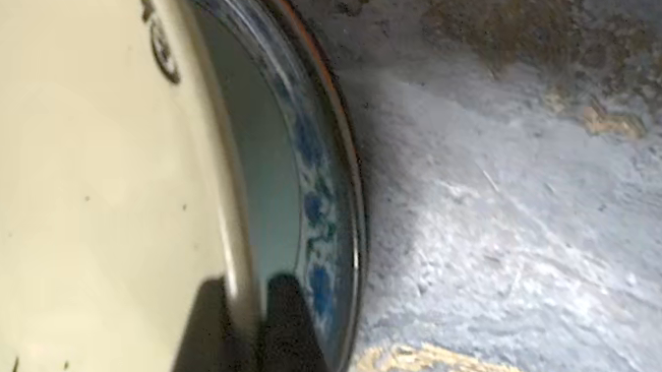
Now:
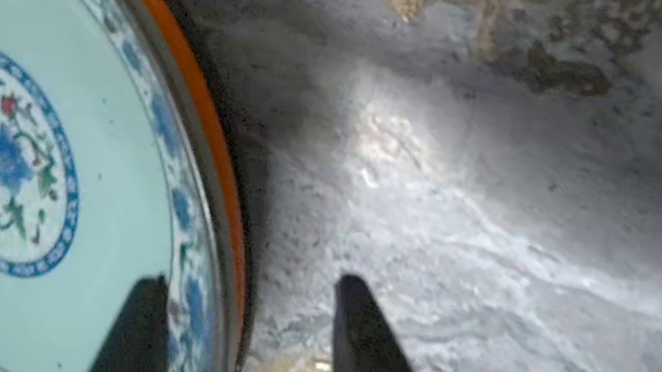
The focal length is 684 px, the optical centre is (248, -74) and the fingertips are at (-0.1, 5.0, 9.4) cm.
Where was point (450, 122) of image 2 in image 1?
[522, 155]
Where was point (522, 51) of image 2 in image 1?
[581, 102]
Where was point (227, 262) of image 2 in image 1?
[352, 262]
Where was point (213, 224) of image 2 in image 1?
[347, 217]
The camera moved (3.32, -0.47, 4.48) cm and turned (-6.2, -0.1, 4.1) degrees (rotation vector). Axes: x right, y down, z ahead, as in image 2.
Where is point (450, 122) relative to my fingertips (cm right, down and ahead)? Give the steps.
In image 1: (522, 155)
Lens distortion: small
With the camera's turn undone = (522, 155) rotated by (6.2, 0.1, -4.1) degrees = (528, 56)
Parallax in x = 528 − 450 = 78 px
Pixels from centre = 528 − 248 = 280 px
Depth = (focal length × move right − pixels from centre × move ahead) / parallax = (684 × 3.32 − 280 × 4.48) / 78 = (2270.88 − 1254.4) / 78 = 1016.48 / 78 = 13.0 cm
Right of the camera ≈ 3.9 cm
Down from the camera ≈ 3.5 cm
Offset = (right, down, depth) − fingertips = (3.9, 3.5, 13.0) − (-0.1, 5.0, 9.4) = (4.0, -1.5, 3.6) cm
Between the fingers? no
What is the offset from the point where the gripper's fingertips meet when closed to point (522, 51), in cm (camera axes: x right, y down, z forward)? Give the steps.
In image 1: (581, 102)
Lens distortion: small
With the camera's turn undone = (581, 102) rotated by (6.2, 0.1, -4.1) degrees = (585, 1)
Parallax in x = 585 − 522 = 63 px
Pixels from centre = 585 − 248 = 337 px
Depth = (focal length × move right − pixels from centre × move ahead) / parallax = (684 × 3.32 − 337 × 4.48) / 63 = (2270.88 − 1509.76) / 63 = 761.12 / 63 = 12.1 cm
Right of the camera = (x − centre x) × depth / focal length = (522 − 248) × 12.1 / 684 = 4.8 cm
Down from the camera = (y − centre y) × depth / focal length = (51 − (-74)) × 12.1 / 684 = 2.2 cm
Offset = (right, down, depth) − fingertips = (4.8, 2.2, 12.1) − (-0.1, 5.0, 9.4) = (4.9, -2.8, 2.7) cm
Between the fingers? no
